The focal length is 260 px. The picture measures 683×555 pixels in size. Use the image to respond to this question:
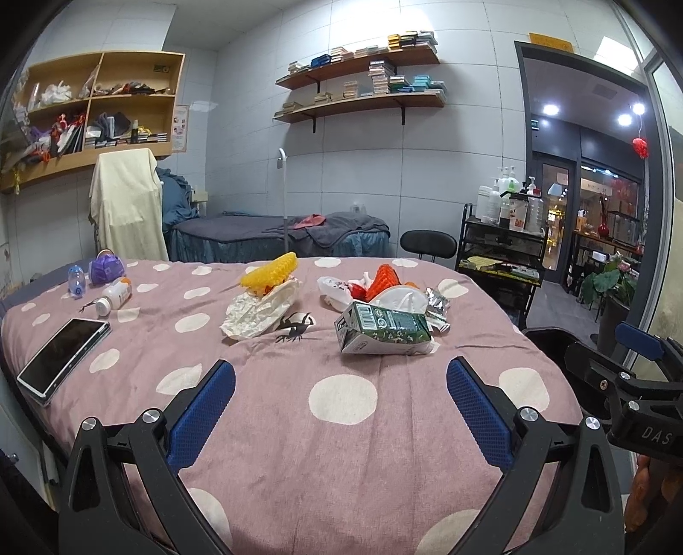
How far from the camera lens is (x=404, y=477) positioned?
15.3cm

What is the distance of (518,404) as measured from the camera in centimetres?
19.8

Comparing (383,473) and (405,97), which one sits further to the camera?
(405,97)

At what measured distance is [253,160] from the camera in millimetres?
2112

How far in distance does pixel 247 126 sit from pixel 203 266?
200.6 centimetres

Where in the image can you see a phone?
(64, 357)

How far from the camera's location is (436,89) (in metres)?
1.030

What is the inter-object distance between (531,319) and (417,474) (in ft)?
9.141

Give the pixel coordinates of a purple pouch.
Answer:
(106,269)

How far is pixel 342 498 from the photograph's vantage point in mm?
142

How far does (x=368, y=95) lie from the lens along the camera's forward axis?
4.032ft

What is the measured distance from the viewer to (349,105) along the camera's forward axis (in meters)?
1.367

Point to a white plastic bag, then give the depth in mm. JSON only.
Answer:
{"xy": [337, 290], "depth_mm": 438}

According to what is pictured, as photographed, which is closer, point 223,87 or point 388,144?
point 388,144

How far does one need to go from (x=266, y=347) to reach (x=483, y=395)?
0.980 ft

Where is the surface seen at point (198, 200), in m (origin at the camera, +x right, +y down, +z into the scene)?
(-1.585, -0.950, 2.458)

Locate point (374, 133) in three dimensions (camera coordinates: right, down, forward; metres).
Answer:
(0.200, -0.969, 1.459)

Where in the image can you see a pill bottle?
(113, 295)

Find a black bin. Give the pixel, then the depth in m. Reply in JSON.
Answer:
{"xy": [550, 342], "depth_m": 0.462}

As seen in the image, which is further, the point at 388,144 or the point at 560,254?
the point at 560,254

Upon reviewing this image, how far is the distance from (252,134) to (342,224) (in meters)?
1.636

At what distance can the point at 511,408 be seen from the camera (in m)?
0.069

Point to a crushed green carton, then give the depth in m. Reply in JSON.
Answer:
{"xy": [381, 333], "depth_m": 0.281}
